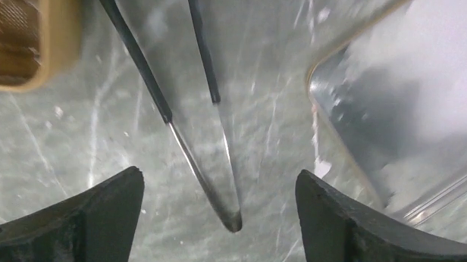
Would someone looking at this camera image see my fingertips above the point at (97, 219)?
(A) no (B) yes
(B)
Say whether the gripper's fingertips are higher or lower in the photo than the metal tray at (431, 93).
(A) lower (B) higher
(A)
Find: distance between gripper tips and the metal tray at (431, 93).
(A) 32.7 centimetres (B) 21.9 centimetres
(B)
